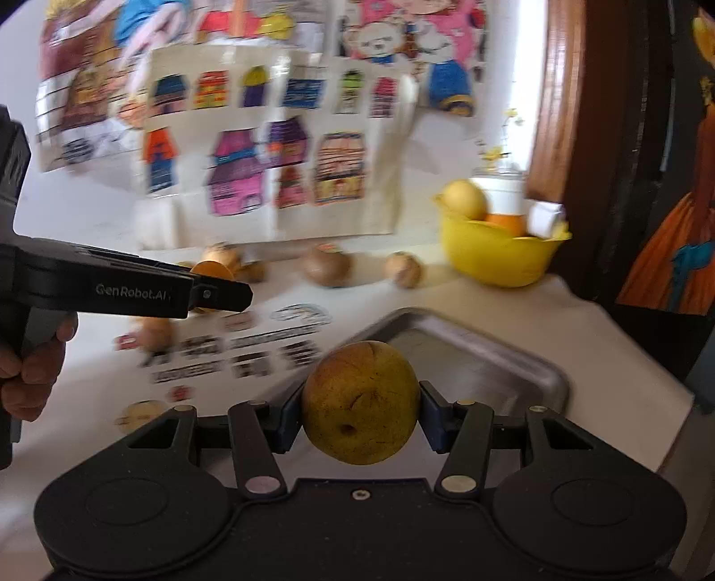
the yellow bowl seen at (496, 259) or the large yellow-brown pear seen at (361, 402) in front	The large yellow-brown pear.
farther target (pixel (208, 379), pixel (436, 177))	Pixel (436, 177).
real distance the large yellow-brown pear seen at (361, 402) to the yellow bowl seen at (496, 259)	35.9 cm.
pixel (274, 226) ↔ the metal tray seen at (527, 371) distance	35.1 cm.
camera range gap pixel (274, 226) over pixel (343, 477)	22.3 cm.
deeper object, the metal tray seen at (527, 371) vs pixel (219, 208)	Pixel (219, 208).
